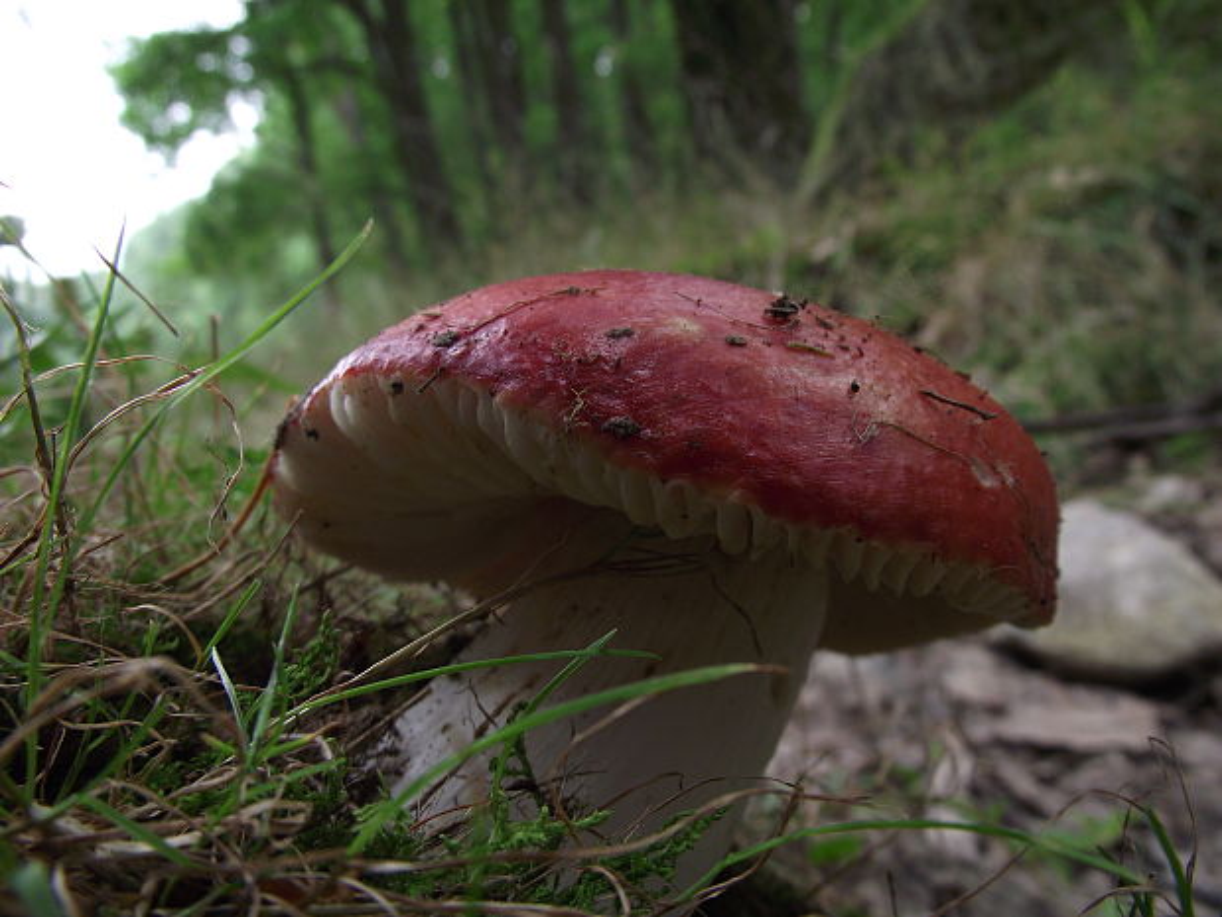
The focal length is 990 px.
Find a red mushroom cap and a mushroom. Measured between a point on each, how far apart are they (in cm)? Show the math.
Red mushroom cap: at (755, 430), depth: about 11.2 cm
Mushroom: at (663, 513), depth: about 12.1 cm
Gap in the image plane: about 1.4 cm
Depth gap = 12.1 - 11.2 = 0.9 cm
Total distance = sqrt(gap in the image plane^2 + depth gap^2) = sqrt(1.4^2 + 0.9^2) = 1.7 cm
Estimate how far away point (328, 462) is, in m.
0.140
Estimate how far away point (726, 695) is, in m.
0.145
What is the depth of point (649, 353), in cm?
11.7
